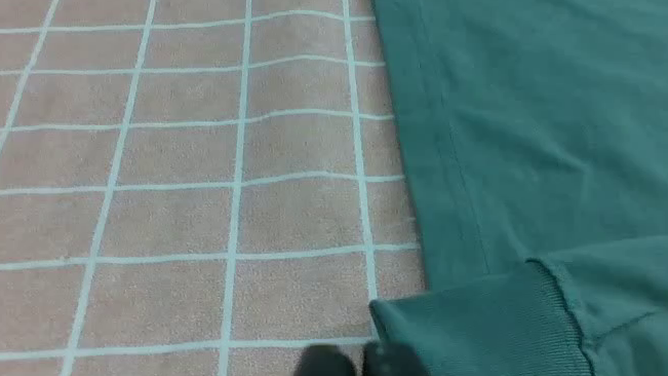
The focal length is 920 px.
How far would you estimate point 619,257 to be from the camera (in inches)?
12.41

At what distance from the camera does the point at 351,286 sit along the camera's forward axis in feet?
1.01

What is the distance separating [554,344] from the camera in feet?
0.94

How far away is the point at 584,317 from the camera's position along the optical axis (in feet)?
0.95

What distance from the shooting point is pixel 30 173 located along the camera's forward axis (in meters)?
0.36

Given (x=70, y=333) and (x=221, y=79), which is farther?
(x=221, y=79)

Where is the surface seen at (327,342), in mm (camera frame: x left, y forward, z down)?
(2, 292, 49)

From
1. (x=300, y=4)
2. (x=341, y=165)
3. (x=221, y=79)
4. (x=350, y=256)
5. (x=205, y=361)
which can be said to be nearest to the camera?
(x=205, y=361)

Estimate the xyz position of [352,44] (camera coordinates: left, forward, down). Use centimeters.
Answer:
(-0.8, 42.3, -6.6)

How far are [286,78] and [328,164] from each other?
0.06m

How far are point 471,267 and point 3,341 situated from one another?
0.15 metres

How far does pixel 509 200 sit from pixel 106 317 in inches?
5.82

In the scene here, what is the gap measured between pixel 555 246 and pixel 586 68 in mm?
112

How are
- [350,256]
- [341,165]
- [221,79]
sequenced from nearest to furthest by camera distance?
1. [350,256]
2. [341,165]
3. [221,79]

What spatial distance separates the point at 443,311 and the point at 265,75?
155 millimetres

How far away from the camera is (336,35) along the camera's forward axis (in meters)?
0.43

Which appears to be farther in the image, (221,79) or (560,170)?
(221,79)

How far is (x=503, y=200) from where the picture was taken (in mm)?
339

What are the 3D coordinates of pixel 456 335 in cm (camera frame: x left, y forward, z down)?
(-3.8, 28.9, 4.6)

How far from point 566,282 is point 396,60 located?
0.15 m

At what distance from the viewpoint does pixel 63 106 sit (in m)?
0.39

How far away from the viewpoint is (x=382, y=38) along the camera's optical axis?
16.77 inches
